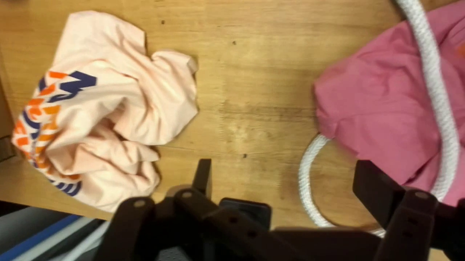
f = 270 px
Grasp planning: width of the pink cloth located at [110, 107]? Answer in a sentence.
The span of the pink cloth located at [110, 107] from edge to edge is 7.3 in.
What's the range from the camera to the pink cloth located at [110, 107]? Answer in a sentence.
The scene depth at the pink cloth located at [110, 107] is 12.2 in.
